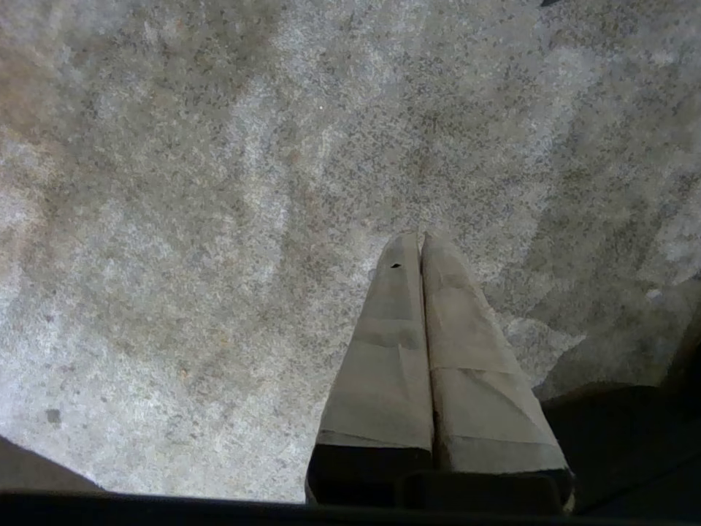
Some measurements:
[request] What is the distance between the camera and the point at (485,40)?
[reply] approximately 37.0 cm
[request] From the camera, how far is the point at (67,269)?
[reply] approximately 48.9 cm
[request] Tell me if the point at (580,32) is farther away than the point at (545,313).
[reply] no
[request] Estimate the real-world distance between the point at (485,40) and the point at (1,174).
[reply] approximately 45.2 cm
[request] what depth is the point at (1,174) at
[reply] approximately 45.8 cm
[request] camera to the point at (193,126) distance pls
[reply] approximately 42.0 cm
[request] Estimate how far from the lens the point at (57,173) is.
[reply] approximately 45.1 cm
